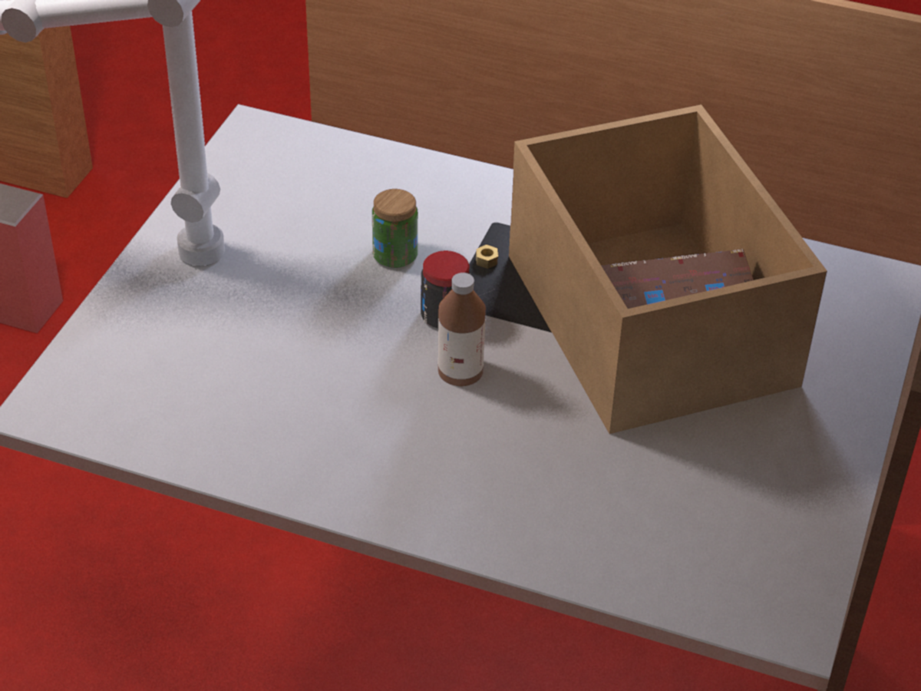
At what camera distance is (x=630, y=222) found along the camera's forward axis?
2694mm

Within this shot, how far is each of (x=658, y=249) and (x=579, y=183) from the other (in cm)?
18.1

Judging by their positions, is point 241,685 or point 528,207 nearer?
point 528,207

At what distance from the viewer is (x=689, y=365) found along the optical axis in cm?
236.0

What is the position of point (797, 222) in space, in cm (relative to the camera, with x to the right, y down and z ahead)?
(60.5, -22.1, 309.6)

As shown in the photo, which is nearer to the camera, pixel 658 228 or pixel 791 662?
pixel 791 662

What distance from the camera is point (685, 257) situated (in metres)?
2.48

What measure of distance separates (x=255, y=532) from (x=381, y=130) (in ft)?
2.80

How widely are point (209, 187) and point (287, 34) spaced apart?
230.9 centimetres

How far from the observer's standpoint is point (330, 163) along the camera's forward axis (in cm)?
283.3

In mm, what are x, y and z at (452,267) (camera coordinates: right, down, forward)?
(-12, -113, 2498)

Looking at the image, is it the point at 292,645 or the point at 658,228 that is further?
the point at 292,645

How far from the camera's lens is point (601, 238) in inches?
106.14

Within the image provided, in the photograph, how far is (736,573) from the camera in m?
2.23

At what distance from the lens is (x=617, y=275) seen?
245.9 centimetres

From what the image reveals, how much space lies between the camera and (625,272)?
2.46 m

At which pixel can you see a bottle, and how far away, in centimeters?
[461,333], 239.2 centimeters

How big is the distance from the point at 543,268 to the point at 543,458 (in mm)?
311
